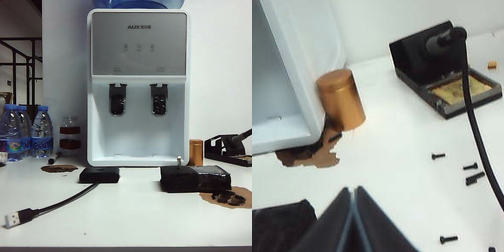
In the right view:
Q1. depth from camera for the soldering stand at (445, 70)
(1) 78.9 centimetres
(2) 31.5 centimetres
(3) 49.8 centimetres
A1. 3

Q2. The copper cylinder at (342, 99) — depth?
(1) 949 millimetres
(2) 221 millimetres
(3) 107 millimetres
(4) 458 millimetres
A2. 4

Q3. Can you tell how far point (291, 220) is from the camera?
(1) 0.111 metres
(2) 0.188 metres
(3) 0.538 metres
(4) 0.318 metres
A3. 4

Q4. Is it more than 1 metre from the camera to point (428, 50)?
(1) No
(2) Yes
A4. 1

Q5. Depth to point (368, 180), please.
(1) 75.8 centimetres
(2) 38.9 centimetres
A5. 2

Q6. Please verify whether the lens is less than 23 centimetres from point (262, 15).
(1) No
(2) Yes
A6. 1

